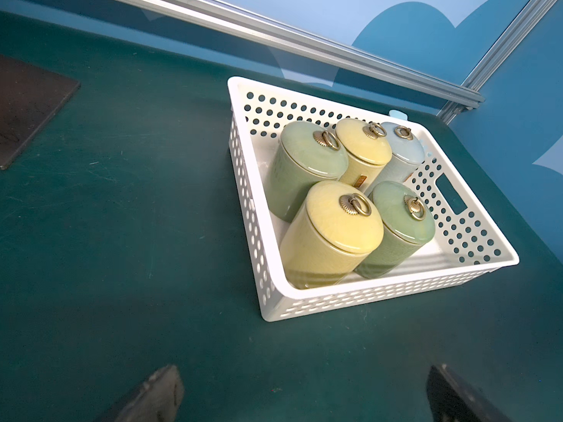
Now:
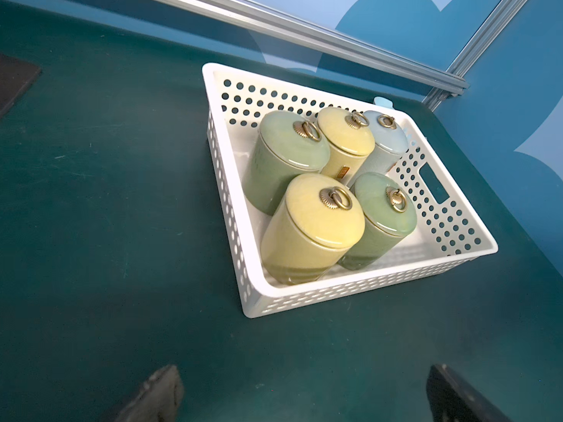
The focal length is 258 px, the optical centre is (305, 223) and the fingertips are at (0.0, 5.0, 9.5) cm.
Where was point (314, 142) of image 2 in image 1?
[333, 151]
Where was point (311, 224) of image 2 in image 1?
[330, 229]
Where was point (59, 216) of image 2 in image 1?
[91, 218]
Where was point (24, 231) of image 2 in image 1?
[60, 231]
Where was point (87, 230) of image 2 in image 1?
[117, 231]
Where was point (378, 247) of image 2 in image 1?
[396, 255]
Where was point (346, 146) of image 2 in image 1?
[364, 156]
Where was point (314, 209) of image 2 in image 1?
[334, 215]
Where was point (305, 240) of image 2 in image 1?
[324, 244]
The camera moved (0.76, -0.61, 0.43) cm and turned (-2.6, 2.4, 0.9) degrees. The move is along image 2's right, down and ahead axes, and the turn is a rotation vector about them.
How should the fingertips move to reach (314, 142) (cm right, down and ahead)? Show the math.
In image 1: (333, 151)
Lens distortion: small
Corrected for the turn = (333, 151) rotated by (2.6, -2.4, -0.9) degrees = (321, 138)
Parallax in x = 321 - 314 = 7 px, too small to triangulate
Depth ≈ 26.0 cm
Right of the camera ≈ 0.9 cm
Down from the camera ≈ -7.6 cm
Offset = (right, down, depth) - fingertips = (0.9, -7.6, 26.0) - (0.0, 5.0, 9.5) = (0.9, -12.6, 16.5) cm
Between the fingers? no
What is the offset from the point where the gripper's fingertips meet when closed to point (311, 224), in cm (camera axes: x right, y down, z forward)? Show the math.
In image 1: (330, 229)
Lens distortion: small
Corrected for the turn = (330, 229) rotated by (2.6, -2.4, -0.9) degrees = (319, 217)
Parallax in x = 319 - 311 = 8 px, too small to triangulate
Depth ≈ 20.7 cm
Right of the camera = (x - centre x) * depth / focal length = (311 - 305) * 20.7 / 258 = 0.5 cm
Down from the camera = (y - centre y) * depth / focal length = (224 - 223) * 20.7 / 258 = 0.1 cm
Offset = (right, down, depth) - fingertips = (0.5, 0.1, 20.7) - (0.0, 5.0, 9.5) = (0.5, -4.9, 11.2) cm
Between the fingers? no
